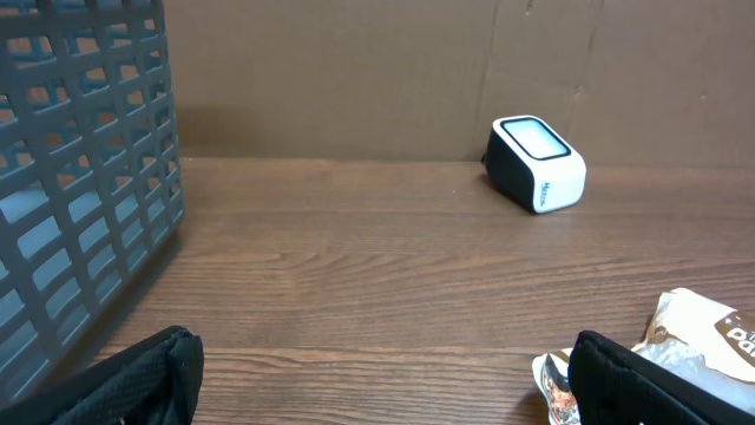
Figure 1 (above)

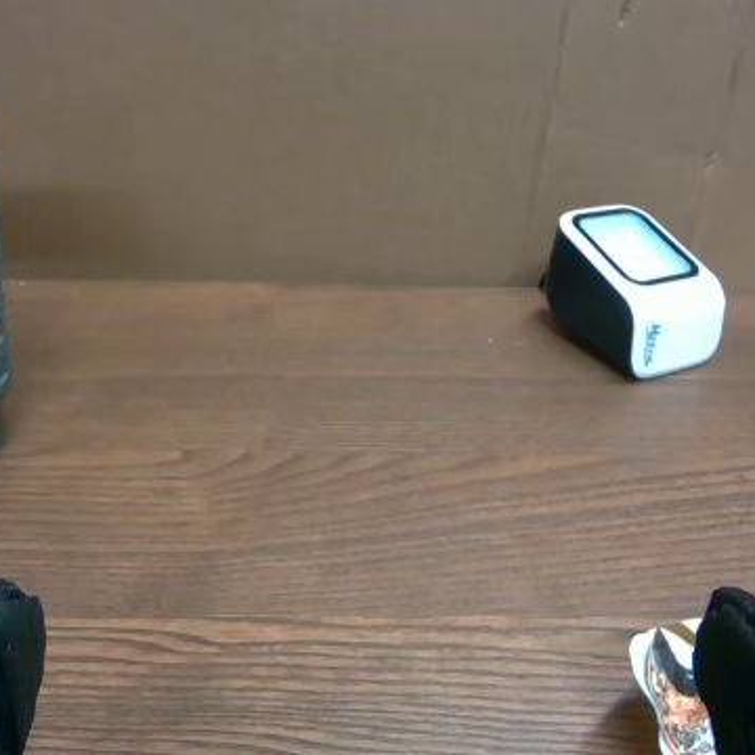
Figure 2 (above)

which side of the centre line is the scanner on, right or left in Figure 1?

Right.

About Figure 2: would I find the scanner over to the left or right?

Right.

